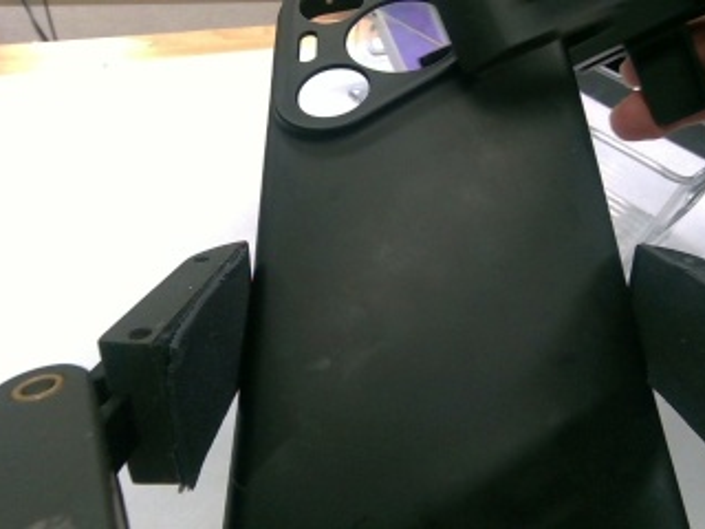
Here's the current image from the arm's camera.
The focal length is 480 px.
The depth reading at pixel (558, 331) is 83 millimeters.
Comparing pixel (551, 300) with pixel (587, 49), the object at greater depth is pixel (587, 49).
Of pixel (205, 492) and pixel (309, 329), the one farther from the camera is pixel (205, 492).
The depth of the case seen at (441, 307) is 88 millimeters.
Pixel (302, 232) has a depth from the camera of 100 millimeters.
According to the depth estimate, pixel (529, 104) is 99 millimeters from the camera.
